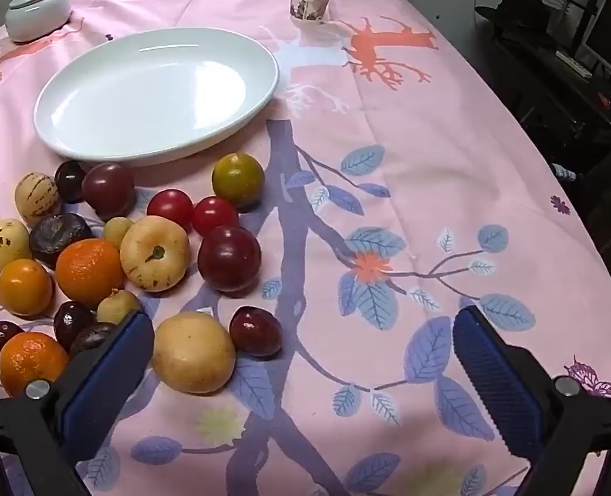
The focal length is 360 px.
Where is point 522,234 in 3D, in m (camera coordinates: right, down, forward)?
(0.182, -0.007, 0.265)

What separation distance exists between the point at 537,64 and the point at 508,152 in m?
0.87

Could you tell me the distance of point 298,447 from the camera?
0.543 ft

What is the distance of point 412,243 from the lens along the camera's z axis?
0.831ft

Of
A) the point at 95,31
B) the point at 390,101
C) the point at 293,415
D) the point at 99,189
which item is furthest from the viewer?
the point at 95,31

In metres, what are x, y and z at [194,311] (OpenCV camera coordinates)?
(-0.061, 0.036, 0.192)

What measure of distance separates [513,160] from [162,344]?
35.2 cm

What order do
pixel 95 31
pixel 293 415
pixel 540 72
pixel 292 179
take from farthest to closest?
pixel 540 72 → pixel 95 31 → pixel 292 179 → pixel 293 415

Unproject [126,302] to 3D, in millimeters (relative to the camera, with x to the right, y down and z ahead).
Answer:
(-102, 33, 189)

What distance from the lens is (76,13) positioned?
0.47 meters

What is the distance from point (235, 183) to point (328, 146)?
0.11 metres

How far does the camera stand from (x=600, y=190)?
0.60 m

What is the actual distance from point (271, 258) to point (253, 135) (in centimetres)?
13.0

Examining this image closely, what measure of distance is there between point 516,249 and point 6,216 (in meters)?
0.42

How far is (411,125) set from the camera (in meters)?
0.33

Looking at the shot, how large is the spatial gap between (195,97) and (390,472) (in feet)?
1.17

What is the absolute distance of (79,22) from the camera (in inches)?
17.73

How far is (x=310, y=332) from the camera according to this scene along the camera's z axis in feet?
0.69

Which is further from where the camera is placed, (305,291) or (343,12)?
(343,12)

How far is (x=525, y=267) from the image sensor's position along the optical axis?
246 millimetres

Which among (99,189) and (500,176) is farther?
(500,176)

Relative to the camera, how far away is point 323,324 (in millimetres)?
215

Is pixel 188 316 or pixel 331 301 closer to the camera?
pixel 188 316
